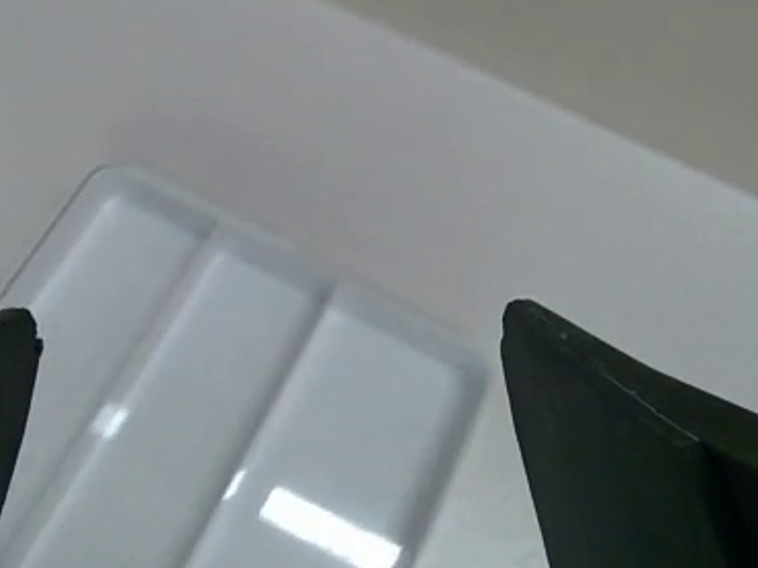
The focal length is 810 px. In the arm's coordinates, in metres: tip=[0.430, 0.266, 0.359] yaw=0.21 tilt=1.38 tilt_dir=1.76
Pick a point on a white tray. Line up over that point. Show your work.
White tray: pixel (248, 426)
Going straight down, the gripper lands at: (254, 548)
Gap right in the picture: about -0.004 m
Gap up in the picture: about 0.065 m
Picture right, in the arm's axes = (cos(yaw), sin(yaw)) = (cos(0.21), sin(0.21)) = (0.978, 0.208)
Picture up, in the arm's axes = (-sin(yaw), cos(yaw)) = (-0.208, 0.978)
Move = gap right * picture right + gap up * picture up = -0.004 * (0.978, 0.208) + 0.065 * (-0.208, 0.978) = (-0.017, 0.063) m
Target = tip + move = (0.430, 0.266) + (-0.017, 0.063) = (0.413, 0.329) m
Distance to move = sqrt((-0.017)^2 + 0.063^2) = 0.065 m
Lined up before the move (within 0.02 m)? 0.065 >= 0.02, so no
